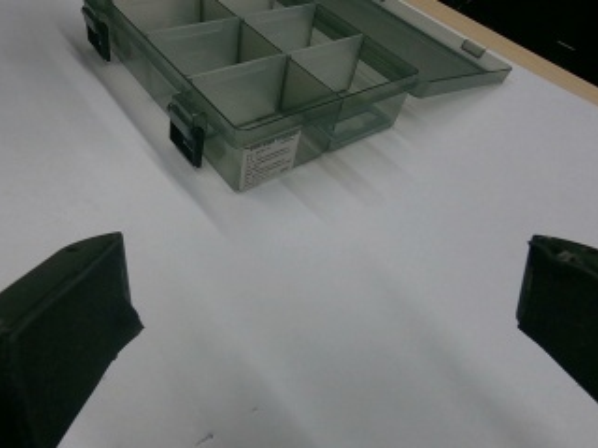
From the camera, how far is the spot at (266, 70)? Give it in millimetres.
227 millimetres

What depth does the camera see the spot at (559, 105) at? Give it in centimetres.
32.8 centimetres

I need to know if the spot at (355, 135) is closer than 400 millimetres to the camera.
yes

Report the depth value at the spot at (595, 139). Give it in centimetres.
30.3 centimetres

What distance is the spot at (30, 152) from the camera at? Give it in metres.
0.207 metres

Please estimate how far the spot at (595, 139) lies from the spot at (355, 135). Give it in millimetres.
192 millimetres

